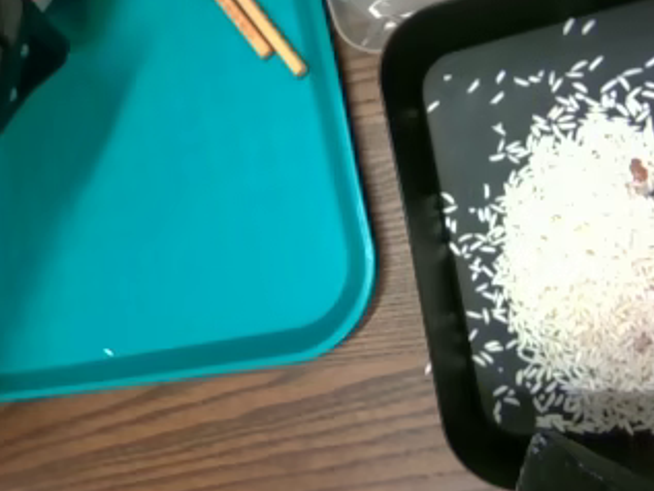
the point at [448, 50] ↔ the point at [584, 345] distance (cm):
13.3
the point at [648, 318] camera range (cm):
28.4
farther from lens, the point at [357, 102] or the point at [81, 310]:
point at [81, 310]
the point at [492, 248] camera range (cm):
30.2
est. distance the point at [81, 310] to the point at [316, 244] (cm):
14.6
the point at [316, 244] distance to camera (cm):
32.5
